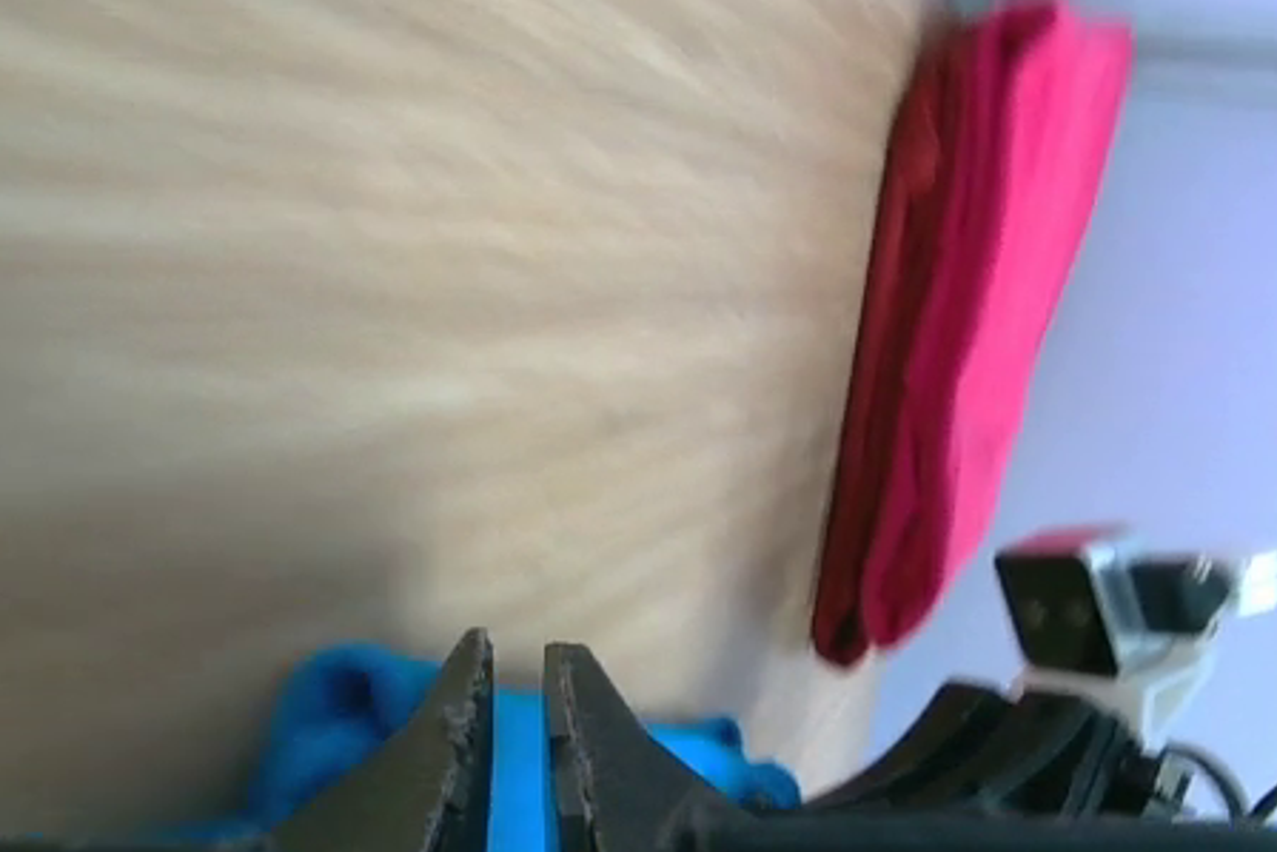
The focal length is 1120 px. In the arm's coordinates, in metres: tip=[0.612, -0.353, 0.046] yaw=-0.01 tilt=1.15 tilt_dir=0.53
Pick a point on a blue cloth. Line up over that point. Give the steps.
Blue cloth: pixel (352, 696)
Spot straight below the gripper: (402, 624)
Offset right in the image: about -0.018 m
Offset up in the image: about 0.000 m
Image right, in the arm's axes = (cos(yaw), sin(yaw)) = (cos(-0.01), sin(-0.01)) = (1.000, -0.010)
Image up, in the arm's axes = (-sin(yaw), cos(yaw)) = (0.010, 1.000)
Move = offset right * image right + offset up * image up = -0.018 * (1.000, -0.010) + 0.000 * (0.010, 1.000) = (-0.018, 0.000) m
Goal = tip + move = (0.612, -0.353) + (-0.018, 0.000) = (0.594, -0.353) m
Length of the move = sqrt((-0.018)^2 + 0.000^2) = 0.018 m
Lined up already (within 0.02 m)? 0.018 < 0.02, so yes
